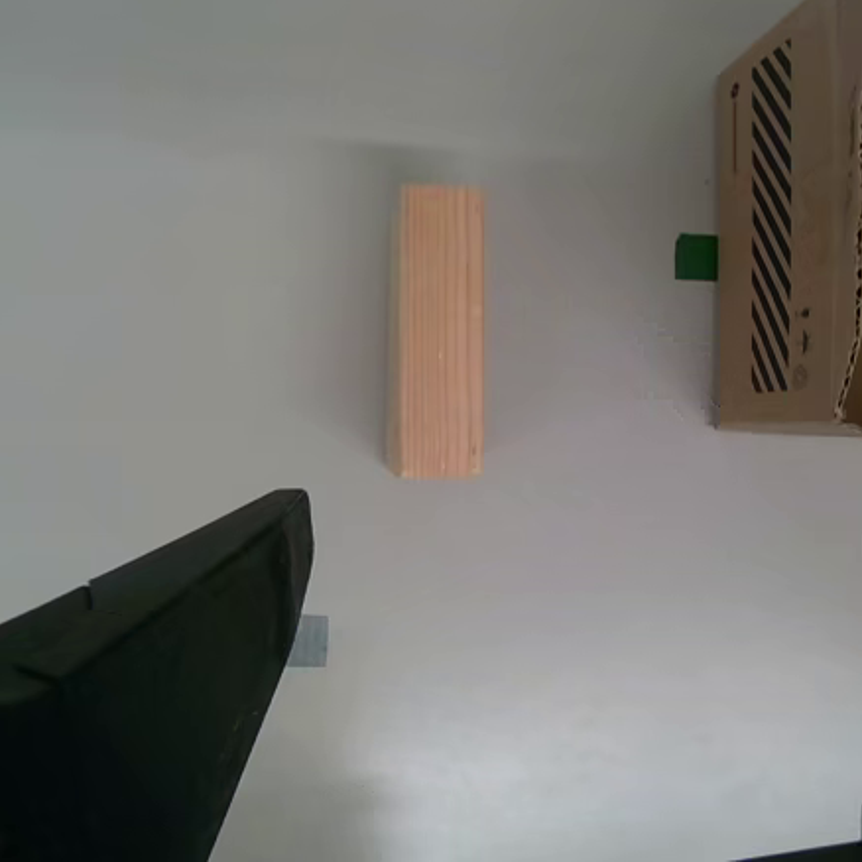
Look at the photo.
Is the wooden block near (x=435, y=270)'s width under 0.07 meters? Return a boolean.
True
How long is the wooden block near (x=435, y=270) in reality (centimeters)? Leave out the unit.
12
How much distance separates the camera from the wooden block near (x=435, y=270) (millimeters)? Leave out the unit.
317
